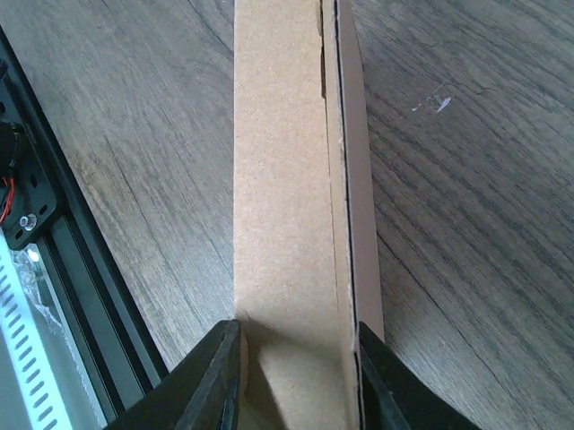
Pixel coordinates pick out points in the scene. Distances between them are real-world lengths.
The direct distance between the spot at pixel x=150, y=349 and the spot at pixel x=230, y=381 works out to 8.2 in.
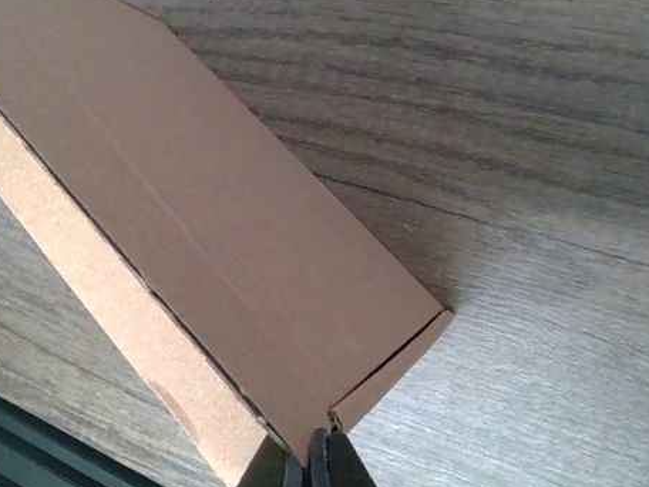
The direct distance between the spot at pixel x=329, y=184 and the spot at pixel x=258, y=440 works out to 6.4 in.
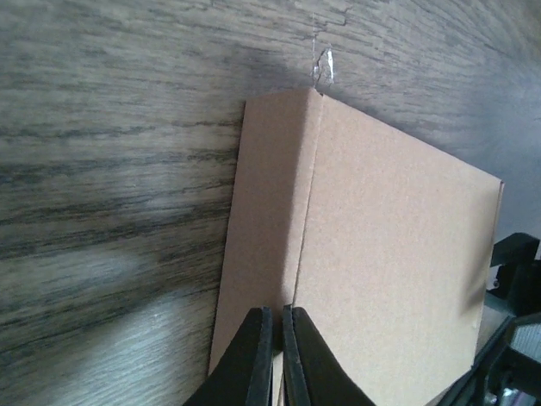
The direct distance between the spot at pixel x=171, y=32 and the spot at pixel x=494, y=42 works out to 11.1 in.
